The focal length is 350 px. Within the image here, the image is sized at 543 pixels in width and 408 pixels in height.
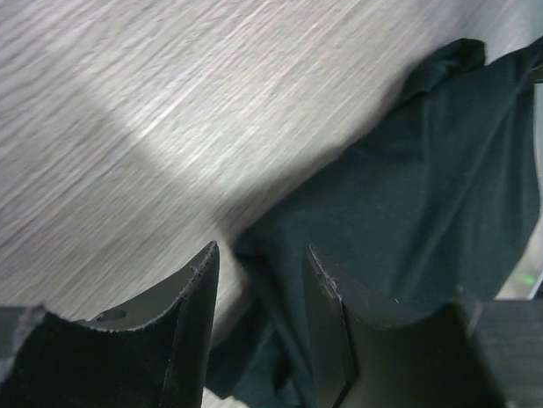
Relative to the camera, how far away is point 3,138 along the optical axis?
4.75 inches

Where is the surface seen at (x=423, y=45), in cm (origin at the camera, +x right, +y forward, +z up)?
(11.0, 24.8, 11.5)

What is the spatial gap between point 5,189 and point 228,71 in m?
0.10

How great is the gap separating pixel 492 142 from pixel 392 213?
11.7 centimetres

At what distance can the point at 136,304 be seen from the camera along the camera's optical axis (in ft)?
0.27

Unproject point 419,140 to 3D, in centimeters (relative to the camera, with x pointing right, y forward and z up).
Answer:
(9.1, 21.2, 3.9)

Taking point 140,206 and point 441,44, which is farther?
point 441,44

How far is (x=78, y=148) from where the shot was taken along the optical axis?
0.442 feet

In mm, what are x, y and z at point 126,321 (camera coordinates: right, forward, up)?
(-29, 68, -23)

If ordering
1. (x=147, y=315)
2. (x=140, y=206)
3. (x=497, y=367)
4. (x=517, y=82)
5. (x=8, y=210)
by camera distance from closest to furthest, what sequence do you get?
(x=497, y=367)
(x=147, y=315)
(x=8, y=210)
(x=140, y=206)
(x=517, y=82)

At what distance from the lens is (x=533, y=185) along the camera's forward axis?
306mm

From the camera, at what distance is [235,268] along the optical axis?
0.19 m

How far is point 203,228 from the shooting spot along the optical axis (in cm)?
17.3

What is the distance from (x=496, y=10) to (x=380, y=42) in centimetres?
15.7

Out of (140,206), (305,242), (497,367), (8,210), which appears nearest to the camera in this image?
(497,367)

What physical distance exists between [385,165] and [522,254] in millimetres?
212

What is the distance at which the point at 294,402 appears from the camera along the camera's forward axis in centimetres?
21.9

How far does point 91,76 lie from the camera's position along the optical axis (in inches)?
5.24

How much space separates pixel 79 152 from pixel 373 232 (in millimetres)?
155

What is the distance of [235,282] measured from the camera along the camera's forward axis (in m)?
0.19

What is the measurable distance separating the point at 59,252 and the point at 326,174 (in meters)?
0.14

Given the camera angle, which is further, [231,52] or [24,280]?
[231,52]

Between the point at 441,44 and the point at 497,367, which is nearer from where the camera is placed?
the point at 497,367
